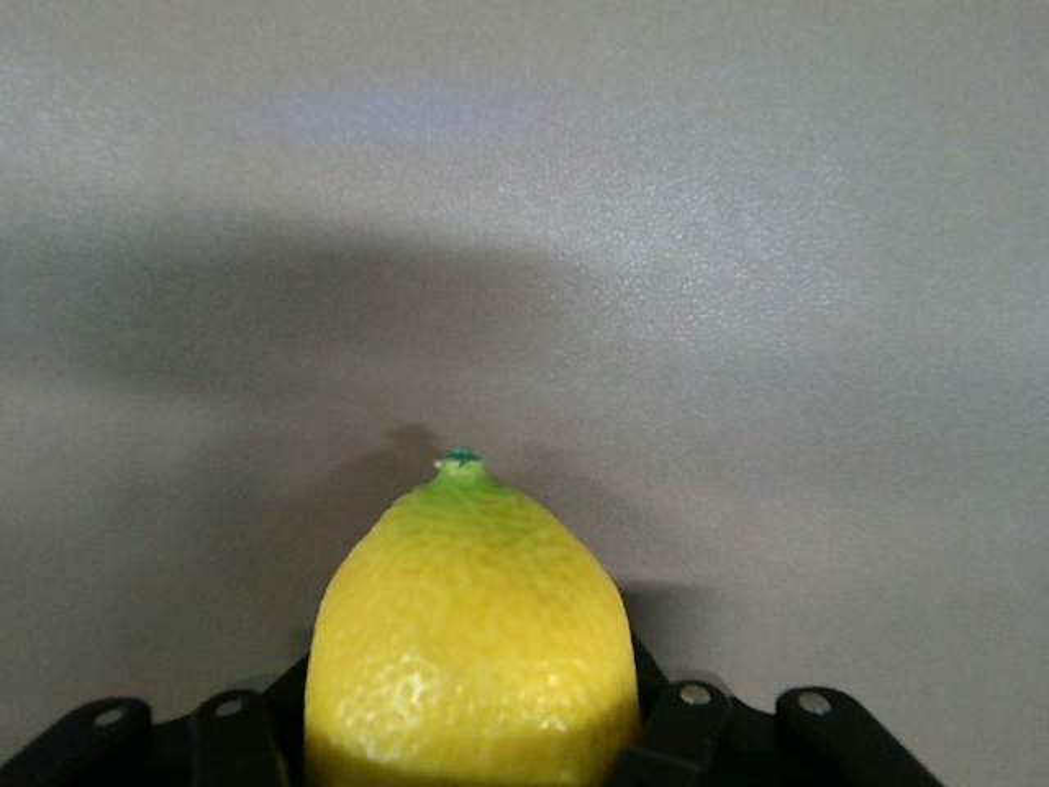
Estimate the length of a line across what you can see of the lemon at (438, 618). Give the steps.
True span ≈ 5.4 cm
Endpoints: (318, 618), (625, 618)
Span in pixels = 625 − 318 = 307 px
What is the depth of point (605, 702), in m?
0.101
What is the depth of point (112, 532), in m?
0.137
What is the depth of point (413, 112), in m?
0.125
